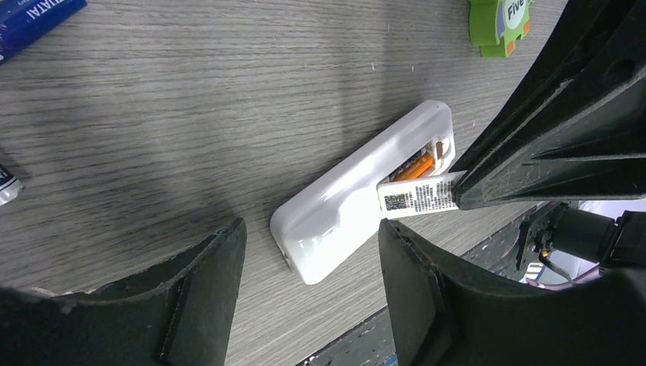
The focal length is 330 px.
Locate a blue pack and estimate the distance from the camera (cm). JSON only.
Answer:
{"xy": [30, 23], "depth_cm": 8.6}

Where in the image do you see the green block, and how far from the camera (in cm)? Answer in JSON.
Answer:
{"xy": [500, 27], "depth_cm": 21.3}

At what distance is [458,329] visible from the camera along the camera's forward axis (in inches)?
2.74

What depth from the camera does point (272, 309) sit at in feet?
0.590

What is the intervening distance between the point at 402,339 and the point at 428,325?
3.1 centimetres

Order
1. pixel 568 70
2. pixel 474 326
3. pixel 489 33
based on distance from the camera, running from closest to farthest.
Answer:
1. pixel 474 326
2. pixel 568 70
3. pixel 489 33

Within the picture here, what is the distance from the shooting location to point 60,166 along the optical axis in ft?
0.344

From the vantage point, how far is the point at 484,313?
5.8 cm

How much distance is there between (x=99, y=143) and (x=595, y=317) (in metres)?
0.132

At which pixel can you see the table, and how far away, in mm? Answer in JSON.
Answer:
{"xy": [190, 113], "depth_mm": 125}

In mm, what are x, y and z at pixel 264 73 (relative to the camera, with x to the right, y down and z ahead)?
(-25, -47, 140)

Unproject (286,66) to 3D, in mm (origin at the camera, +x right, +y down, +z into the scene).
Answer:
(-16, -52, 145)

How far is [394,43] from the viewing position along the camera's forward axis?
0.183 meters

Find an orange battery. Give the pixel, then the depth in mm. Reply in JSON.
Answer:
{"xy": [416, 168], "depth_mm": 193}

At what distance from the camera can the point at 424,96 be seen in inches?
8.35

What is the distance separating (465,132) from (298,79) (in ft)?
0.538

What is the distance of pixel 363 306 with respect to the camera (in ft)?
0.771

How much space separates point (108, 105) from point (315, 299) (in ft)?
0.487

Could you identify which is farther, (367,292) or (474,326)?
(367,292)

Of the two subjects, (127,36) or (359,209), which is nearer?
(127,36)

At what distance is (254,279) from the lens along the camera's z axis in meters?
0.167
